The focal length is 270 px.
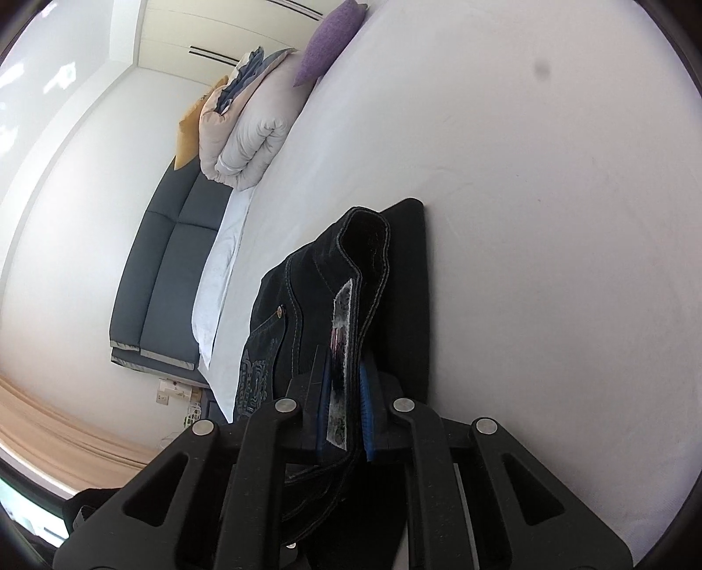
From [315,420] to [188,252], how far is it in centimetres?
166.7

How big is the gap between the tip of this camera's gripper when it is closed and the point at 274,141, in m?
1.020

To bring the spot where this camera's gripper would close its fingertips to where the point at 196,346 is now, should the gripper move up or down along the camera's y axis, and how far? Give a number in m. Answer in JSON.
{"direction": "down", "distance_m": 0.312}

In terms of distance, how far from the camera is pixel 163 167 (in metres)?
1.537

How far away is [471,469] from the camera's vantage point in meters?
0.061

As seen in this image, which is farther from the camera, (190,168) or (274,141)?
(190,168)

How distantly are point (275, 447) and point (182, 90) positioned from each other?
3031 mm

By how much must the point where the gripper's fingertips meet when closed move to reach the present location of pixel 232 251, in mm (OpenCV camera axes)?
(-561, -183, 1070)

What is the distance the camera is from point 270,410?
3.10 inches

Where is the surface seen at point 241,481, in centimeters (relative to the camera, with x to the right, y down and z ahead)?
(-2.7, 4.9, 4.9)

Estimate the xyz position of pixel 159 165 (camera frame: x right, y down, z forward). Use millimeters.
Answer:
(-1432, -875, 1519)

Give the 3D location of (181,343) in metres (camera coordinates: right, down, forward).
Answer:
(-0.919, 0.334, 1.238)

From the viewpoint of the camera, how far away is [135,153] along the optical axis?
140.5cm

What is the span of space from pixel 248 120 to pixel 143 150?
1434mm

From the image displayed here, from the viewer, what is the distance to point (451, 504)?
0.142 ft

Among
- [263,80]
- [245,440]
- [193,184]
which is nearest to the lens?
[245,440]

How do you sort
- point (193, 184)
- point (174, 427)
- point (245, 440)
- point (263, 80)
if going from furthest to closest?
point (193, 184) > point (174, 427) > point (263, 80) > point (245, 440)

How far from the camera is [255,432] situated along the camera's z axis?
67mm

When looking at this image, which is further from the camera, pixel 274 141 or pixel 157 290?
pixel 157 290

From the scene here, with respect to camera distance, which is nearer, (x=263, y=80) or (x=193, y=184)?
(x=263, y=80)

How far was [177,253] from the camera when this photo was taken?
138.8 cm

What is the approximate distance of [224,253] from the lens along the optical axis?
1.217 meters

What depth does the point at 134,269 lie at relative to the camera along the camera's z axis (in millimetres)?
1233

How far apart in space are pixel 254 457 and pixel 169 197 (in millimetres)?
1891

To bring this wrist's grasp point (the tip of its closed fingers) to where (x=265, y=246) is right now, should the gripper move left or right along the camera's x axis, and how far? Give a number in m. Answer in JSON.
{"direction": "left", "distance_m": 0.198}

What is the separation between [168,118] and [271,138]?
1.702m

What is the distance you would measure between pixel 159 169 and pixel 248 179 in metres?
1.026
